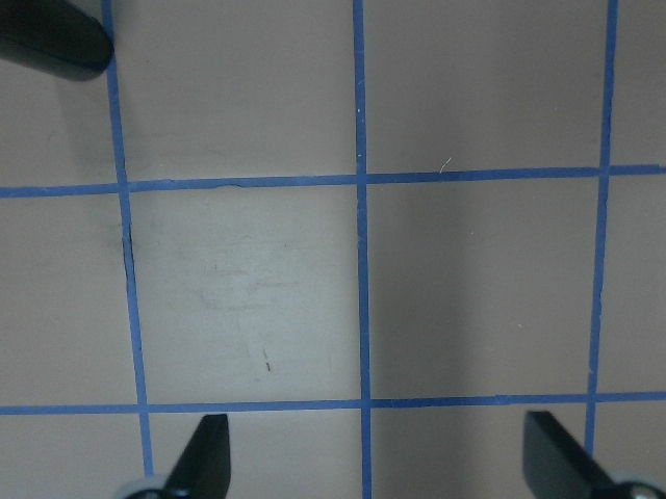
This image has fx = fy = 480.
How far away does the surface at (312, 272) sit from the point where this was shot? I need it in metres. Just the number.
0.497
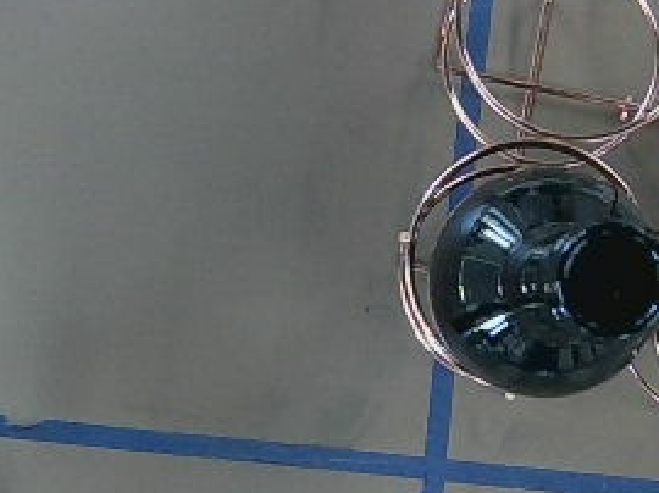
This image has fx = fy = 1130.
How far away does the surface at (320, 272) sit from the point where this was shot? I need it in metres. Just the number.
0.501
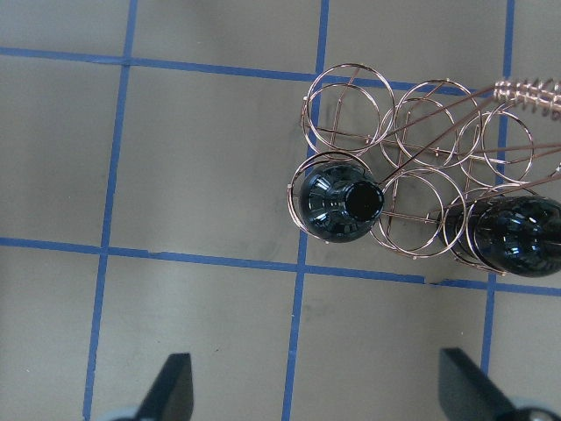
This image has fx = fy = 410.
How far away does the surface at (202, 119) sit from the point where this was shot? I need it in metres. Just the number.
0.507
